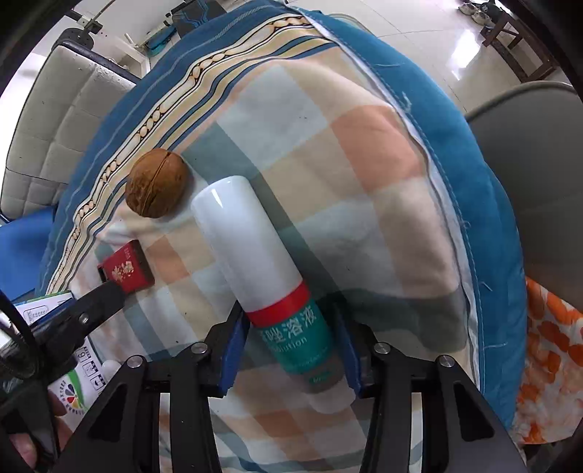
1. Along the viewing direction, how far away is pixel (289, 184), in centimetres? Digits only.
9.0
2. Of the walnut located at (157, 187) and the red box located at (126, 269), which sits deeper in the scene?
red box
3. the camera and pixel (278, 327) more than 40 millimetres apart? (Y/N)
Y.
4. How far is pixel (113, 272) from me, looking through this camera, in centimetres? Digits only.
13.8
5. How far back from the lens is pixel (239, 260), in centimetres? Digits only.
8.6
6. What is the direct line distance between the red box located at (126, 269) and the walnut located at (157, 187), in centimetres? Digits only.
8.1
